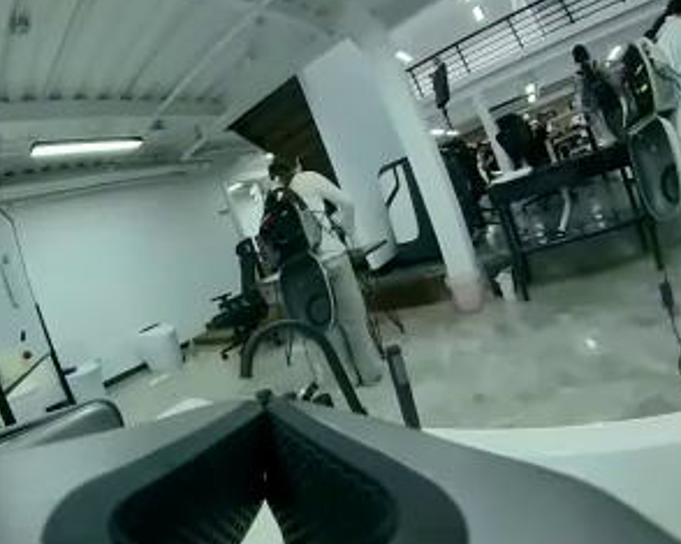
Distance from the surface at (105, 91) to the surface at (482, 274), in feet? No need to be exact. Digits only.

12

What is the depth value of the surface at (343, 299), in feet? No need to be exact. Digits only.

7

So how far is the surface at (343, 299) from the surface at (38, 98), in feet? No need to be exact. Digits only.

10

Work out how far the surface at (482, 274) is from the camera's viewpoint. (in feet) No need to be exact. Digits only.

9

